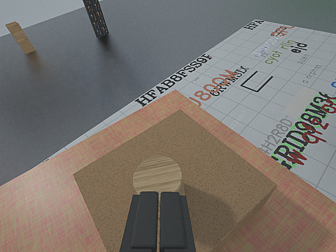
Relative to the camera, the surface at x=217, y=208 sits at a depth of 17.4 cm.
The camera is separated from the cylinder at x=159, y=177 by 15.8 cm.
The picture puts the box at x=206, y=181 at a depth of 19.3 cm.
In this image, the depth of the surface at x=120, y=146 is roughly 23.5 cm.
The surface at x=53, y=202 appears at a camera distance of 25.2 cm.
Measured in 3D, the distance from the box at x=206, y=181 to the cylinder at x=159, y=177 is 5.8 cm.
Going straight from the surface at x=170, y=35 to the surface at x=120, y=146 covers 271.7 cm.
